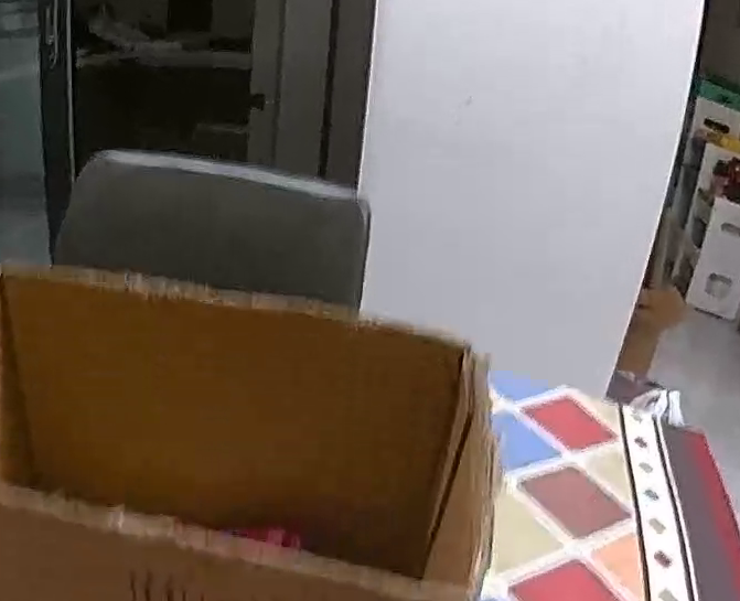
### i need the depth for pixel <281, 280>
I need it in centimetres.
69.3 cm

### Find the depth of pixel <45, 46>. I need it in centimetres.
143.4 cm

### Camera-to-pixel <274, 585> range in centimetres?
16.0 cm

